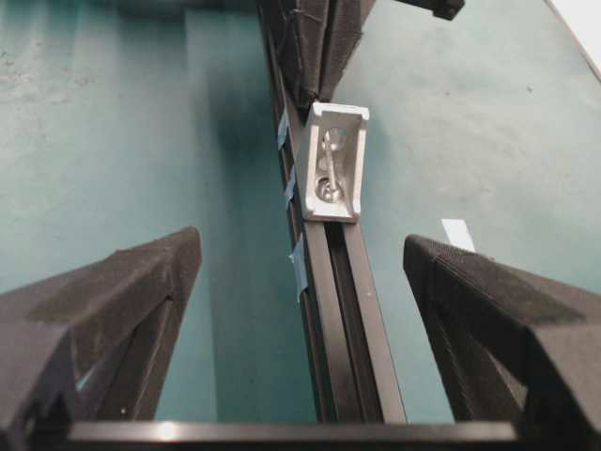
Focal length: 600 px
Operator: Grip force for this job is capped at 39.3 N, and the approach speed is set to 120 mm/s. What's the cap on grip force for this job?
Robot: The grip force is capped at 39.3 N.
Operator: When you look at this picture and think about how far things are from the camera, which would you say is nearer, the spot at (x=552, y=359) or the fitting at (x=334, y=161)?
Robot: The spot at (x=552, y=359)
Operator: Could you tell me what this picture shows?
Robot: Two dark gripper fingers frame a long grooved rail with a silver bracket on it, above a greenish surface.
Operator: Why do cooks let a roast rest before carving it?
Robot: Resting helps the meat hold on to its juices when it's cut.
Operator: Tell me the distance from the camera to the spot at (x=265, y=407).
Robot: 0.190 m
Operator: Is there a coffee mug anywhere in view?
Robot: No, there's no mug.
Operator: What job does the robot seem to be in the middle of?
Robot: It seems to be working with a silver metal bracket on a dark grooved rail.
